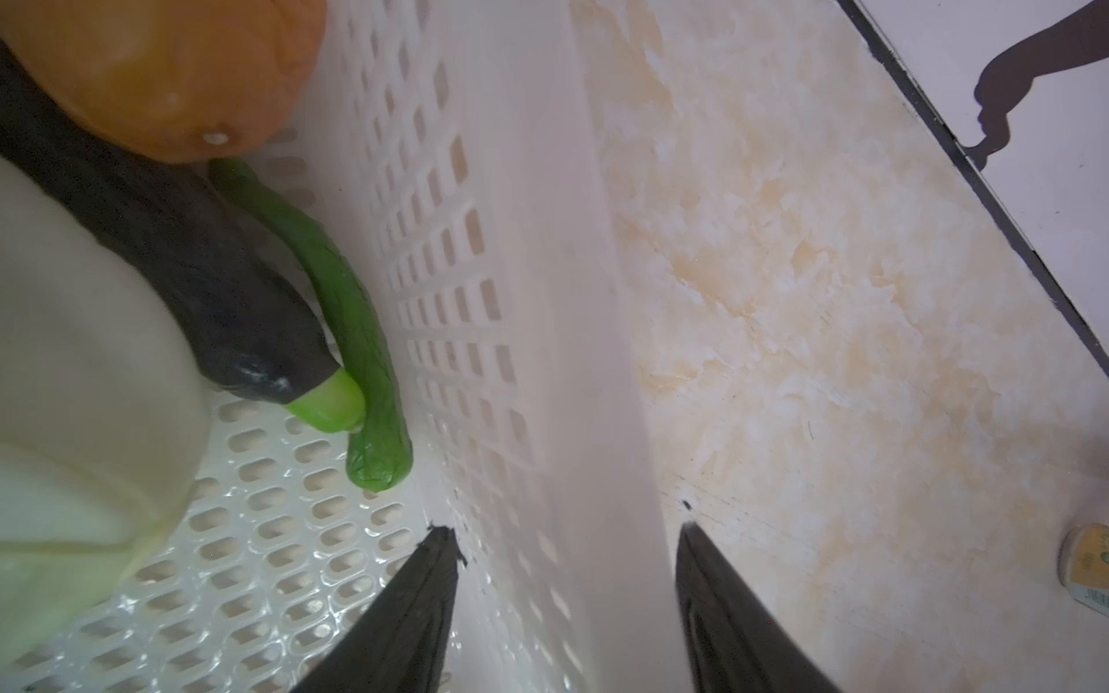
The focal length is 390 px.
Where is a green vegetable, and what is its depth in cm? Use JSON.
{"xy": [354, 335], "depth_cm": 11.0}
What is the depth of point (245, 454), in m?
0.119
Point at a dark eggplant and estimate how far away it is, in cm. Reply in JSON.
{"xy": [179, 257], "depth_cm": 8.7}
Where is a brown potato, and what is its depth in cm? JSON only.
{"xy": [162, 73], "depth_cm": 7.1}
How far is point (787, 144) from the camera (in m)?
0.201
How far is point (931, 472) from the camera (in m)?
0.259
